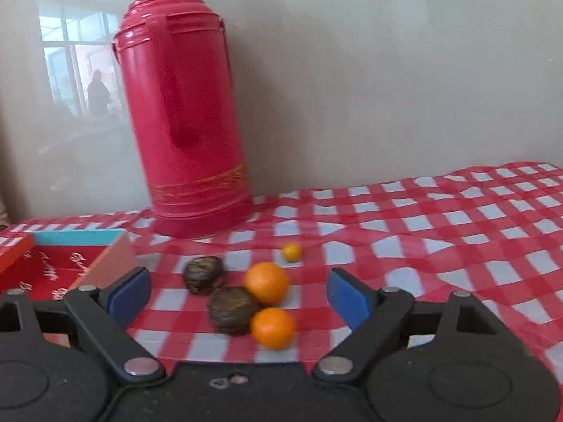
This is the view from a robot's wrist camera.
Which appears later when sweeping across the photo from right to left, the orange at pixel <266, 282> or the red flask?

The red flask

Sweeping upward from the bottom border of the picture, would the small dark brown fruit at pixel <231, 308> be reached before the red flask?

Yes

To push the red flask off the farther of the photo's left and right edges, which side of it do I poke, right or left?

Left

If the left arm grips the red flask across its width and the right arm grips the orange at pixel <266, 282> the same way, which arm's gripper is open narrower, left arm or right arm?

Right arm

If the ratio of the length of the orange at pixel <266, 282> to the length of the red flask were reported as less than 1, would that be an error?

No

